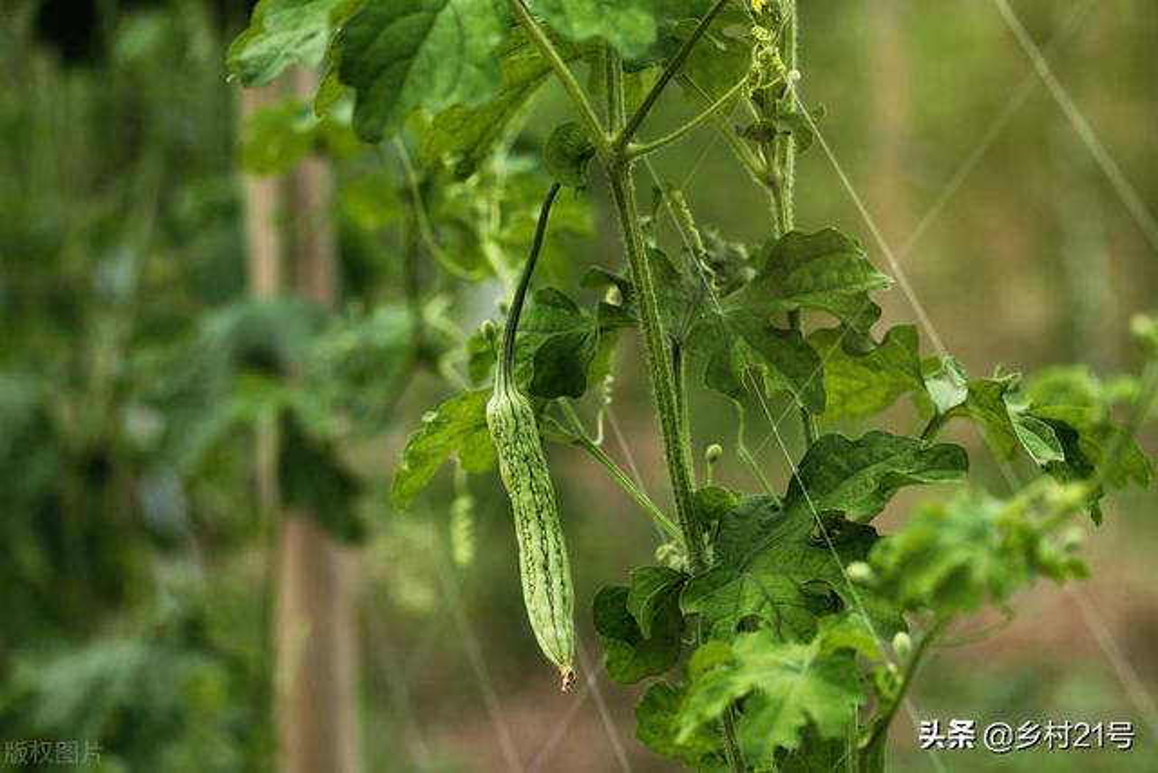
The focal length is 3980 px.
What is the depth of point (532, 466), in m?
2.064
